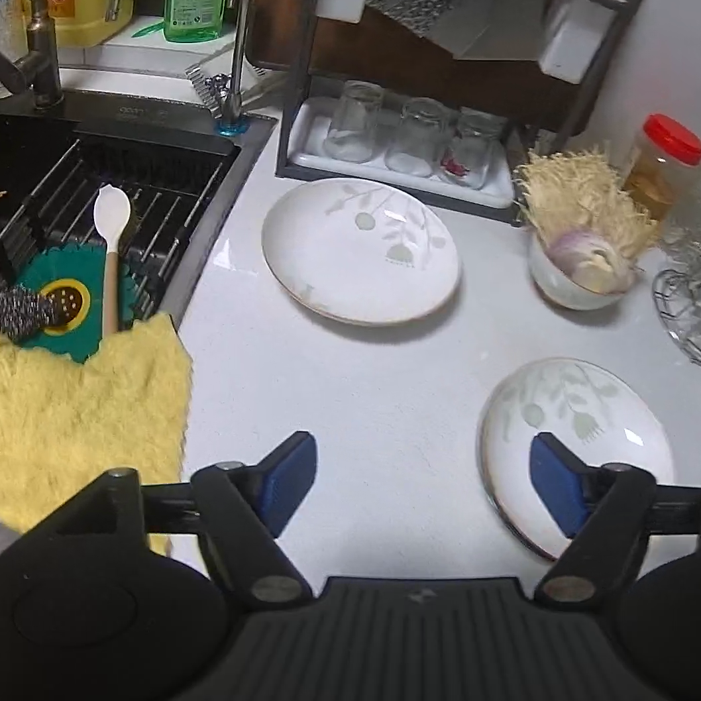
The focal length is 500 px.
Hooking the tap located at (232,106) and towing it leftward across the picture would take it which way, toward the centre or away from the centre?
away from the centre

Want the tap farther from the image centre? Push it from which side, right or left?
right

